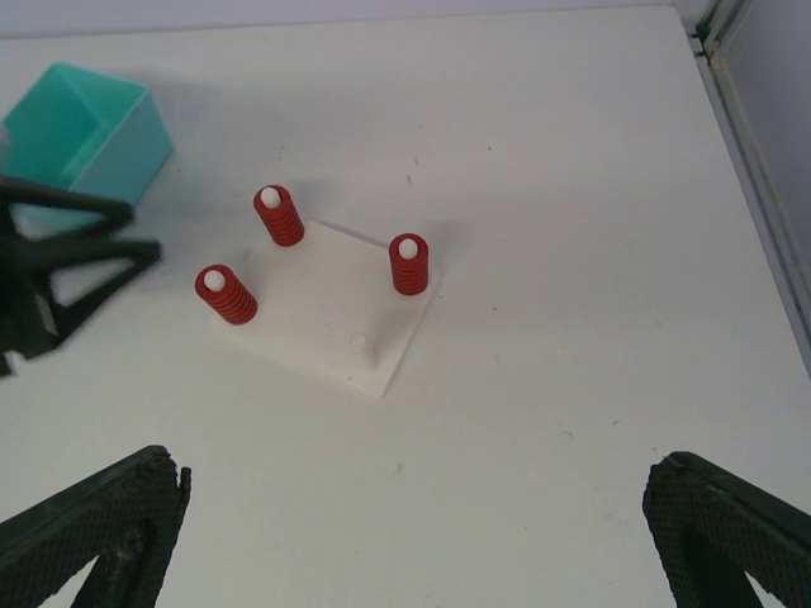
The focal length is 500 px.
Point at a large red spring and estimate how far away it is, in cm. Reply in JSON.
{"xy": [409, 247], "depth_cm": 37.4}
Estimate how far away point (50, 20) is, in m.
0.557
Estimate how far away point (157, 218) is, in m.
0.474
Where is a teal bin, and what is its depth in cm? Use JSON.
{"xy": [89, 133], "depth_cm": 51.0}
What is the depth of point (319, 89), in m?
0.537
